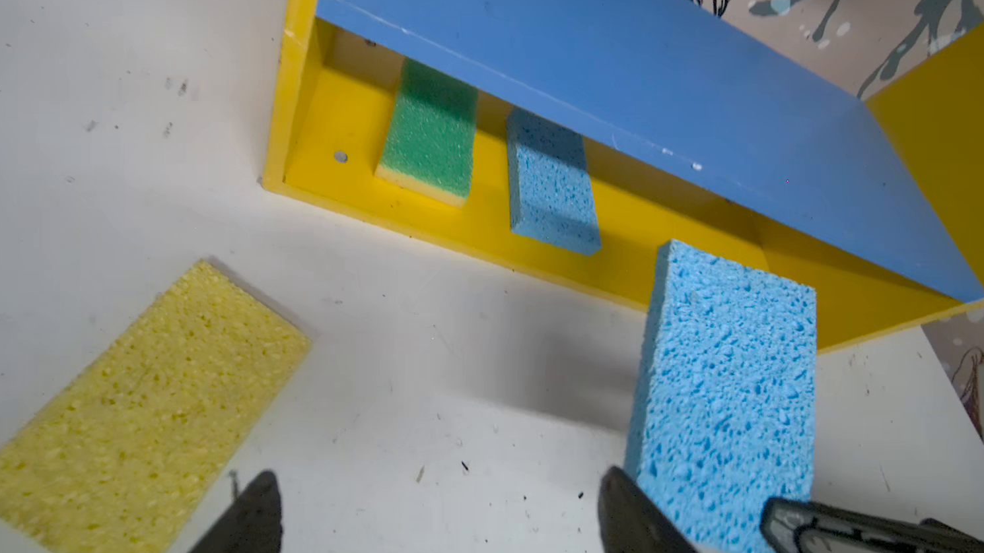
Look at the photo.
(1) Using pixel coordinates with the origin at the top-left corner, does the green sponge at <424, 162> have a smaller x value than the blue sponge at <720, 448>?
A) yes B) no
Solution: A) yes
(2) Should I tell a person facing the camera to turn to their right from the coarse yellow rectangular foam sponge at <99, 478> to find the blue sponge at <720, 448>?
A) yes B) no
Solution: B) no
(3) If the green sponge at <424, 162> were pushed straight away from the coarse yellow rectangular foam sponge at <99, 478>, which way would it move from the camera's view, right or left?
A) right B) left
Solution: A) right
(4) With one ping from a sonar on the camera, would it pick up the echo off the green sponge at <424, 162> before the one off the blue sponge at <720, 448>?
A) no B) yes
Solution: A) no
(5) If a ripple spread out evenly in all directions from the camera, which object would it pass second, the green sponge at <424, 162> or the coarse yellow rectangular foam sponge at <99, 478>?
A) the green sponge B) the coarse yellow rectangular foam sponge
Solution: A) the green sponge
